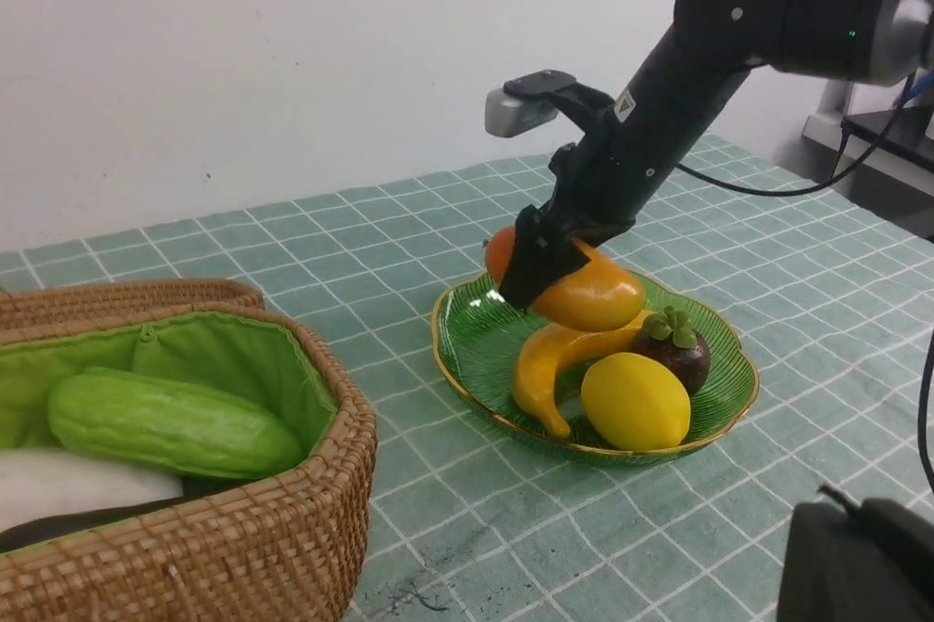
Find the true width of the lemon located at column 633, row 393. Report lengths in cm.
7.2 centimeters.
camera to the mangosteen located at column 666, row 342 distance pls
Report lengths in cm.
62.6 centimeters.
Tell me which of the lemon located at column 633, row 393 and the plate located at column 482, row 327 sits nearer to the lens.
The lemon.
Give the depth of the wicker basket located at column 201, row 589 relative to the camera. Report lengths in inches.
14.1 inches.
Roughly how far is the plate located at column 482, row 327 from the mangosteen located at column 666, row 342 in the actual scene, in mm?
151 millimeters.
